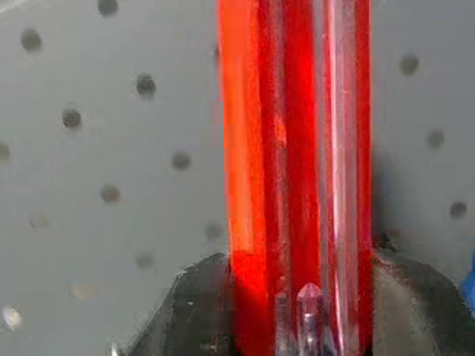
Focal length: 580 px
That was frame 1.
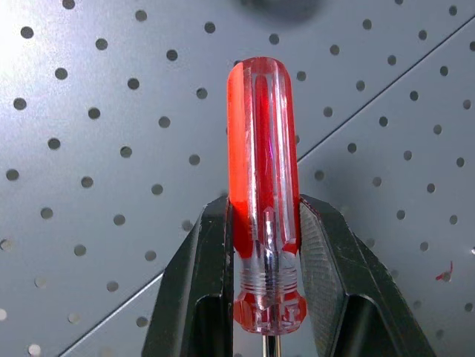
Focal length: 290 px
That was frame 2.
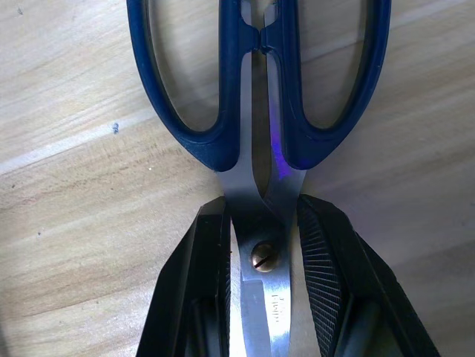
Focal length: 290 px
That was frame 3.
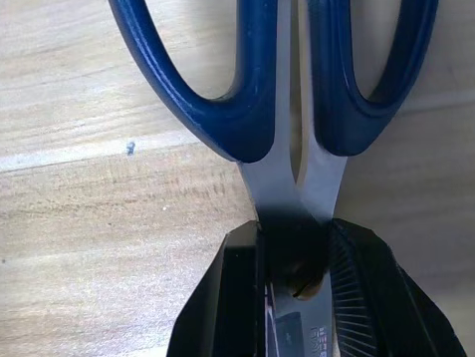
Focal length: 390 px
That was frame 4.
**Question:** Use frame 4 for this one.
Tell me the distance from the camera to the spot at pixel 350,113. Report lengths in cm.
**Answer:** 8.5 centimeters

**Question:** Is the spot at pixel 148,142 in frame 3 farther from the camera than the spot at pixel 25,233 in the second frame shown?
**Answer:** nope

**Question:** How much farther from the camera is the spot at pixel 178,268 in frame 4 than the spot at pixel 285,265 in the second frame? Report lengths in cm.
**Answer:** 2.4 centimeters

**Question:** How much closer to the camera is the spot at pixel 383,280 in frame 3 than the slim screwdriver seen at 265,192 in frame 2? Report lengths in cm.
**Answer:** 2.9 centimeters

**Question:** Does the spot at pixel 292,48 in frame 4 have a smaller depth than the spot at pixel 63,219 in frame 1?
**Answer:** yep

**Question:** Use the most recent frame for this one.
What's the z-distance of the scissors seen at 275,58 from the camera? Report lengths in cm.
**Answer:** 8.3 centimeters

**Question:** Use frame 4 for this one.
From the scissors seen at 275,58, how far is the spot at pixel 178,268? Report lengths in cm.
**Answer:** 6.6 centimeters

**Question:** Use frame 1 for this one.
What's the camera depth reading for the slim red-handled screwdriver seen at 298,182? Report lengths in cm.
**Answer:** 8.2 centimeters

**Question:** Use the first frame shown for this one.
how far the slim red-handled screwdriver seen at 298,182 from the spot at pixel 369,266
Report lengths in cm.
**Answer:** 1.8 centimeters

